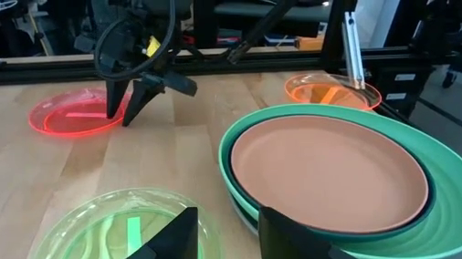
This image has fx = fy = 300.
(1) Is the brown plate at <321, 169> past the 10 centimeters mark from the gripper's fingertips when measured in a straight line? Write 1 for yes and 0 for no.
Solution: 1
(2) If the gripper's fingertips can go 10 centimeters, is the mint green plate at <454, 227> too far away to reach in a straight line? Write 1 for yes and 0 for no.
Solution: 1
